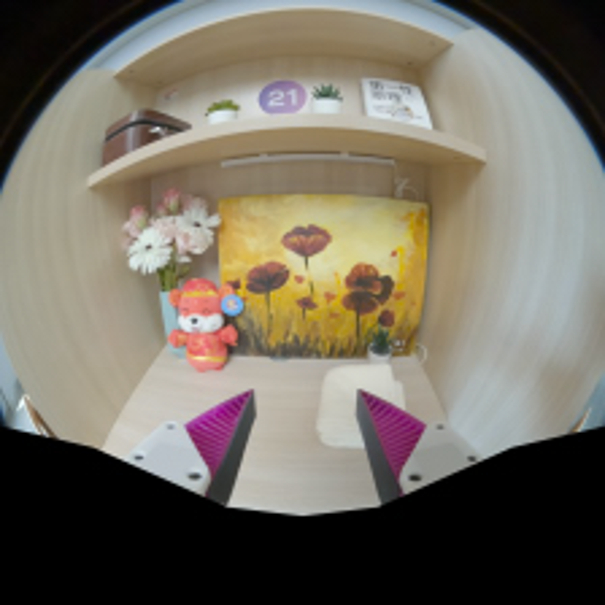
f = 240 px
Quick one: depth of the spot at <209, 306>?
About 49.4 centimetres.
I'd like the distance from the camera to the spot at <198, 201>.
About 46.6 centimetres.
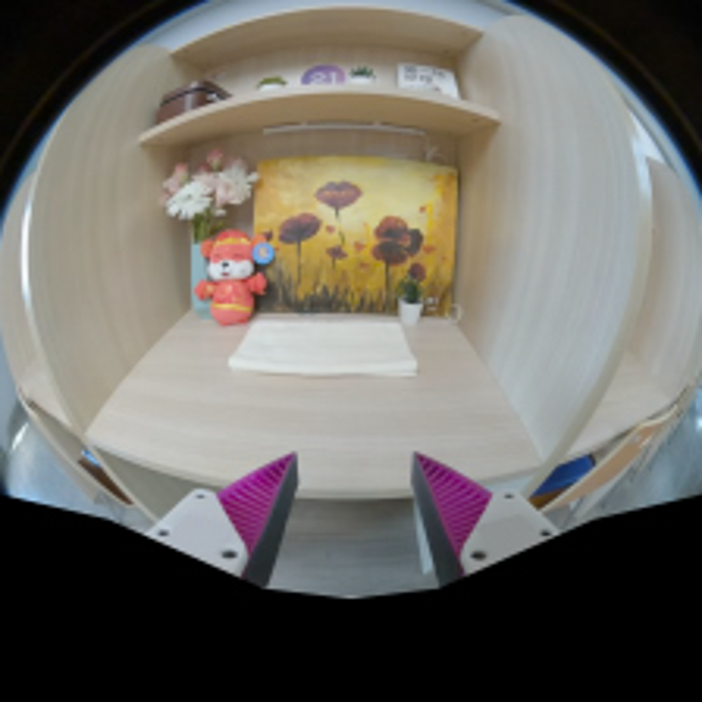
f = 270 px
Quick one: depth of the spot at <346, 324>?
About 58.5 centimetres.
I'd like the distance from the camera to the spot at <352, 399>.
About 41.1 centimetres.
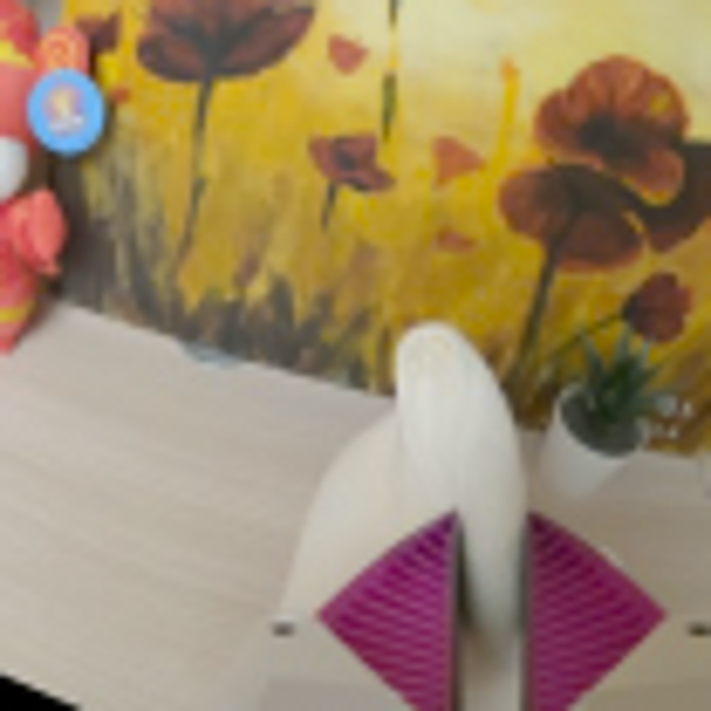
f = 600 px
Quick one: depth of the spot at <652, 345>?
About 33.5 centimetres.
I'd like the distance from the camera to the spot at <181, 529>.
About 30.9 centimetres.
